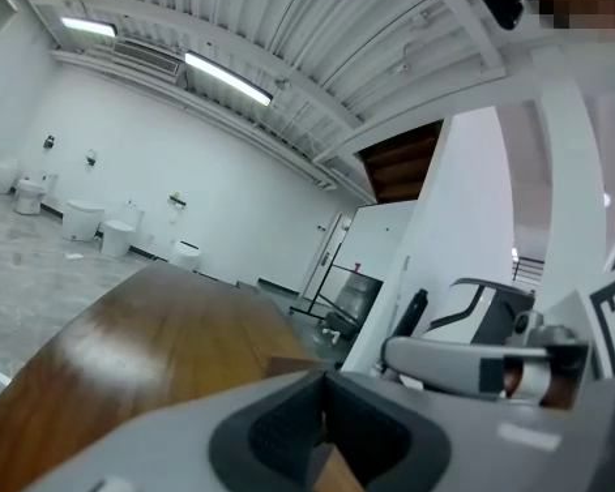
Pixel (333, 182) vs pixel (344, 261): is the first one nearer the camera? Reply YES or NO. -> NO
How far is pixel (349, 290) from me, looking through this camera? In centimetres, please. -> I'd say 247 centimetres.
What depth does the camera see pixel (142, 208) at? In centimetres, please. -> Its depth is about 247 centimetres.
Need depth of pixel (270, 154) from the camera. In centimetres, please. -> The depth is 317 centimetres.
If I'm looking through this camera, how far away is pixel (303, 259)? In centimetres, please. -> About 365 centimetres from the camera.
